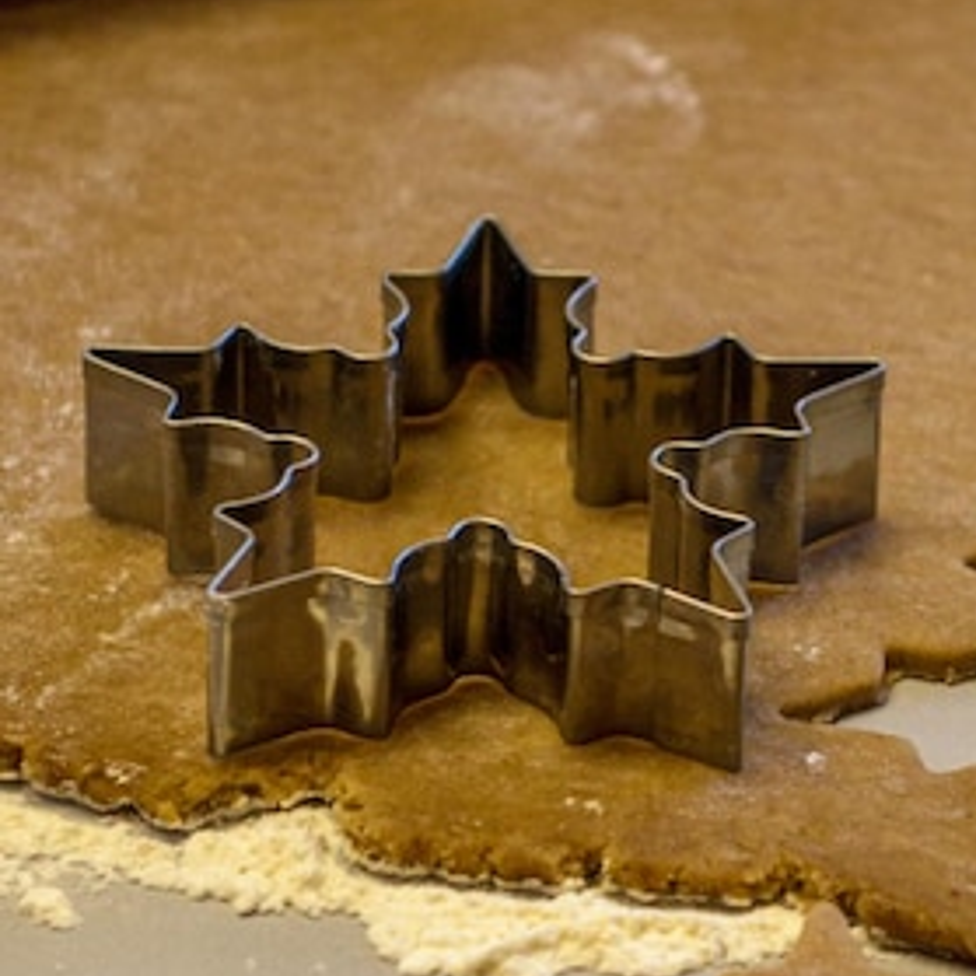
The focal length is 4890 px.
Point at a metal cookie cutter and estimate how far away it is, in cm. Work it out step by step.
Position in the image: (484, 578)
Opposite edges: (92, 501), (869, 515)
Size in pixels = √((869 - 92)² + (515 - 501)²) = 777 px
Physical size ≈ 7.3 cm
Depth = focal length × physical size / size in pixels = 4890 × 7.3 / 777 = 45.9 cm
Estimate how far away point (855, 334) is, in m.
0.516
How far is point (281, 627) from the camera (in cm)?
44.0
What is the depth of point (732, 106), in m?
0.567
